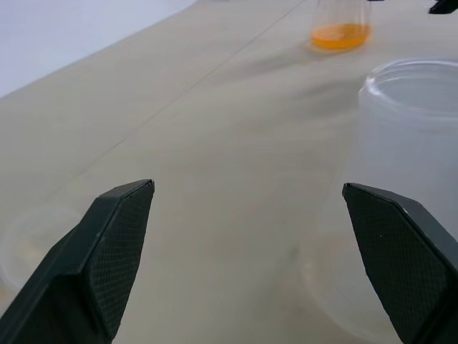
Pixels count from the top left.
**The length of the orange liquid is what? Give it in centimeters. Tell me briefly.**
8.3 cm.

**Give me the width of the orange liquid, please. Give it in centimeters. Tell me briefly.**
3.8 cm or so.

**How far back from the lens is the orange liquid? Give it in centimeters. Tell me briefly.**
About 40.7 cm.

